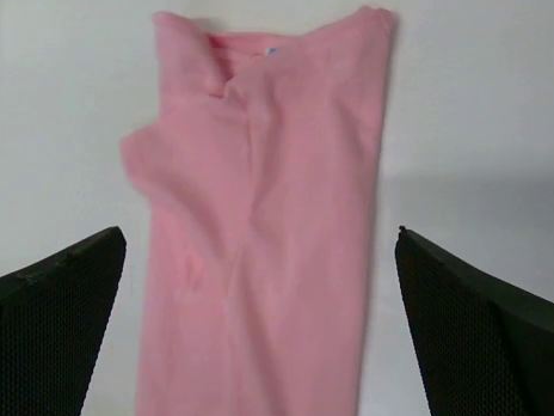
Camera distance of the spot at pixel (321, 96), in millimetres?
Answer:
350
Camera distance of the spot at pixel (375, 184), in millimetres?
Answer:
342
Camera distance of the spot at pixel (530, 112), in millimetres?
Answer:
300
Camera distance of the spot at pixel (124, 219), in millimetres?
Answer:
428
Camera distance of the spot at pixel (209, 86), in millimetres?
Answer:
377
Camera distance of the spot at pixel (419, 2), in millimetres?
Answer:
322
